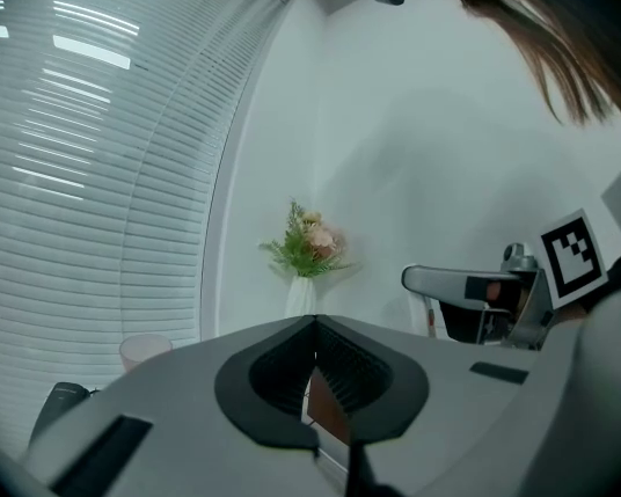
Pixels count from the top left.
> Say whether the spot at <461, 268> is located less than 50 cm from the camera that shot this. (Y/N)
Y
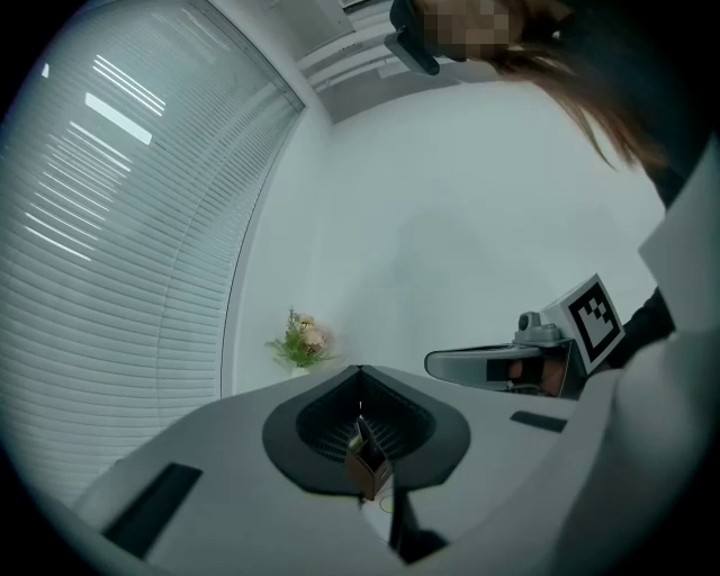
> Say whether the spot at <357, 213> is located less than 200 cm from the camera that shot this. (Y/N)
Y
